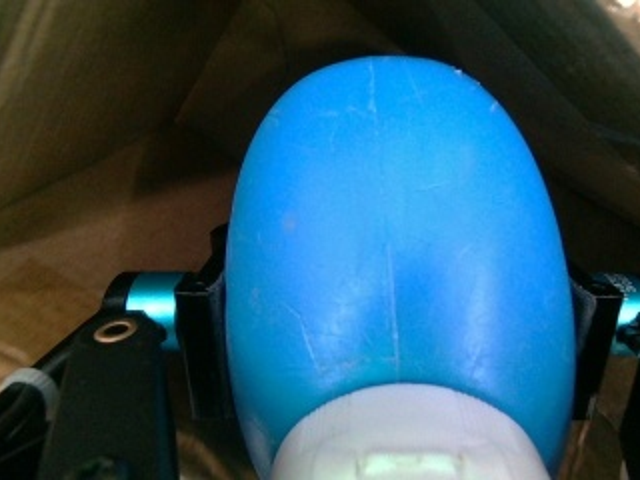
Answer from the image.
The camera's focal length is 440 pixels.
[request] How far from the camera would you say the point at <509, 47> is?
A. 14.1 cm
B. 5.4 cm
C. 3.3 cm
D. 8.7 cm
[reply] D
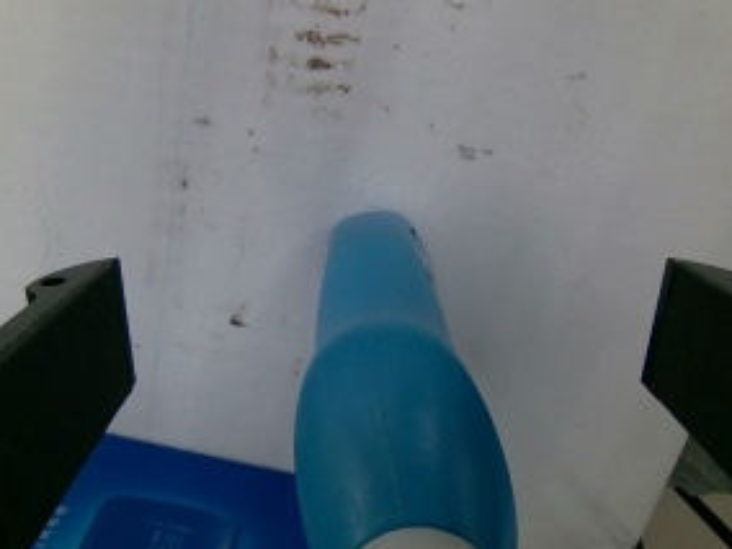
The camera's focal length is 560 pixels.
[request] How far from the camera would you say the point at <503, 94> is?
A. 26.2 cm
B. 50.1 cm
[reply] A
